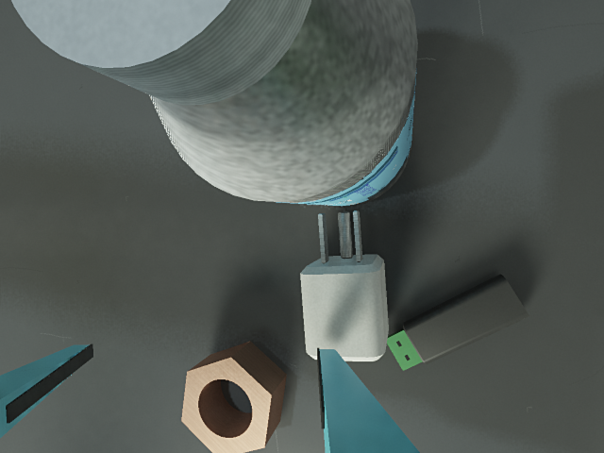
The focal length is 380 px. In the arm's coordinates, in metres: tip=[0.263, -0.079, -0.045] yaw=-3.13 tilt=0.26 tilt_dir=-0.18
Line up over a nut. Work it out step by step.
Nut: at (222, 416)
Going straight down, the gripper lands at: (260, 313)
Gap right in the picture ≈ -0.015 m
Gap up in the picture ≈ -0.046 m
Picture right, in the arm's axes = (cos(yaw), sin(yaw)) = (cos(-3.13), sin(-3.13)) = (-1.000, -0.012)
Picture up, in the arm's axes = (-sin(yaw), cos(yaw)) = (0.012, -1.000)
Move = gap right × picture right + gap up × picture up = -0.015 × (-1.000, -0.012) + (-0.046) × (0.012, -1.000) = (0.014, 0.046) m
Goal = tip + move = (0.263, -0.079) + (0.014, 0.046) = (0.277, -0.033) m
Length of the move = √(0.014² + 0.046²) = 0.048 m
Already lined up (within 0.02 m)? 0.048 ≥ 0.02, so no
